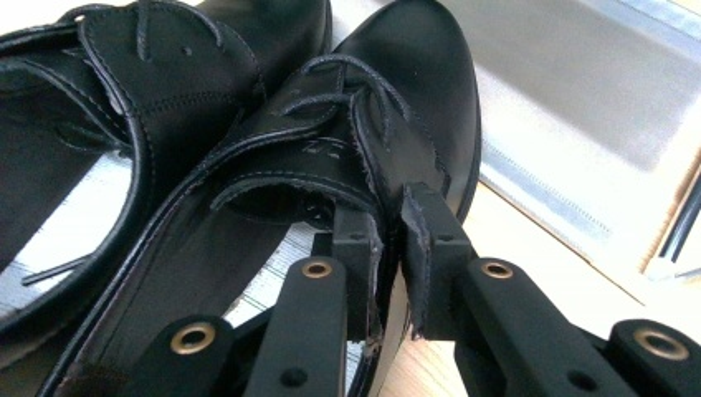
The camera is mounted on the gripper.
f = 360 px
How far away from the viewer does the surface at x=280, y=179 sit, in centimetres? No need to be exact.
10 centimeters
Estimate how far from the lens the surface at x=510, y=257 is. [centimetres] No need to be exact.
20 centimeters
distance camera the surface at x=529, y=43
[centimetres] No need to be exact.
28 centimeters
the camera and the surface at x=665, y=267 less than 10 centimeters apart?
No
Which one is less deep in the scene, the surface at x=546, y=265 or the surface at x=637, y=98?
The surface at x=546, y=265
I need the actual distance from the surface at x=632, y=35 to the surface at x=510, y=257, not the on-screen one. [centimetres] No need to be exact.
24 centimeters
